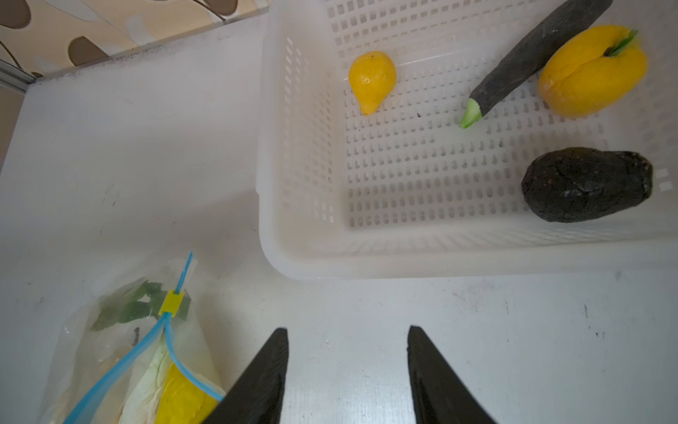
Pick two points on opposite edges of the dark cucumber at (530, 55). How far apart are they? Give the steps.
Physical span ≈ 3.2 cm
Edge pixels: (518, 42), (541, 68)
Span in pixels = √((541 - 518)² + (68 - 42)²) = 35 px
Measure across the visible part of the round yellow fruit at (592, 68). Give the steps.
Physical span ≈ 6.0 cm
Edge pixels: (573, 38), (614, 102)
Span in pixels = √((614 - 573)² + (102 - 38)²) = 76 px
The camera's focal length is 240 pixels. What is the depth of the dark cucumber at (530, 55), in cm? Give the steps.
Distance = focal length × physical span / span in pixels = 240 × 3.2 / 35 = 21.9 cm
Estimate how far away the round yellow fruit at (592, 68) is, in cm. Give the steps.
Distance = focal length × physical span / span in pixels = 240 × 6.0 / 76 = 18.9 cm
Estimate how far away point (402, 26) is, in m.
0.256
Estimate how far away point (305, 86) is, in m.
0.247
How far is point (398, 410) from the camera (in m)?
0.221
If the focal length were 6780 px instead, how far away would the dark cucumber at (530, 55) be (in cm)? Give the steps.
Distance = focal length × physical span / span in pixels = 6780 × 3.2 / 35 = 619.9 cm
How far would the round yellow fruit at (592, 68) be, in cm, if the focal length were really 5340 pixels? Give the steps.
Distance = focal length × physical span / span in pixels = 5340 × 6.0 / 76 = 421.6 cm
